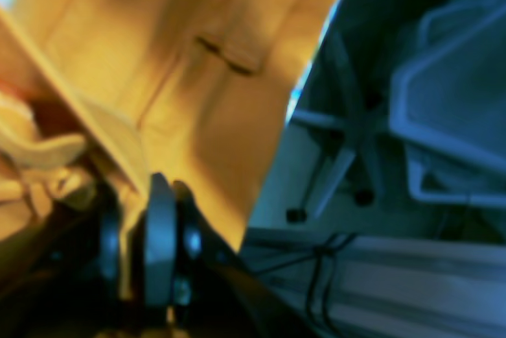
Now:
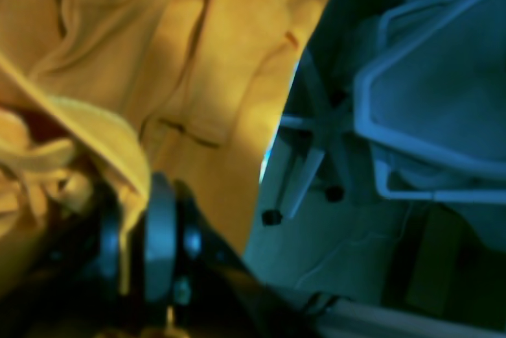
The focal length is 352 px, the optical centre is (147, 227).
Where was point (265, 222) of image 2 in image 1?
[289, 220]
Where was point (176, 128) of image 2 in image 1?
[212, 50]
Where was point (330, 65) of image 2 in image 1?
[367, 67]
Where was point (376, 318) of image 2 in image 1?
[395, 248]
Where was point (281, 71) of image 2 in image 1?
[318, 10]
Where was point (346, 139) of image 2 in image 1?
[380, 141]
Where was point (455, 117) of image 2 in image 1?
[495, 118]
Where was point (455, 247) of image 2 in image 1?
hidden
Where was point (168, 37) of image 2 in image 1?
out of view
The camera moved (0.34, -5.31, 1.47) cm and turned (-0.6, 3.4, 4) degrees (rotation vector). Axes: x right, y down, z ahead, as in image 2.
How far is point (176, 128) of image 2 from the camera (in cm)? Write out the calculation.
Same point in image 1: (212, 50)
Lens distortion: small
With the camera's turn undone = (212, 50) rotated by (0.6, -3.4, -4) degrees = (178, 43)
Shift in y = 43 - 128 = -85 px
Pixels from centre = 43 - 227 = -184 px
Depth = (focal length * move down - pixels from centre * move ahead) / shift = (352 * (-5.31) - (-184) * 1.47) / (-85) = (-1869.12 - (-270.48)) / (-85) = -1598.64 / (-85) = 18.8 cm
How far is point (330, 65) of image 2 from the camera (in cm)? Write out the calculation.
Same point in image 1: (367, 67)
Lens distortion: small
With the camera's turn undone = (367, 67) rotated by (0.6, -3.4, -4) degrees = (329, 54)
Shift in y = 54 - 65 = -11 px
Pixels from centre = 54 - 227 = -173 px
Depth = (focal length * move down - pixels from centre * move ahead) / shift = (352 * (-5.31) - (-173) * 1.47) / (-11) = (-1869.12 - (-254.31)) / (-11) = -1614.81 / (-11) = 146.8 cm
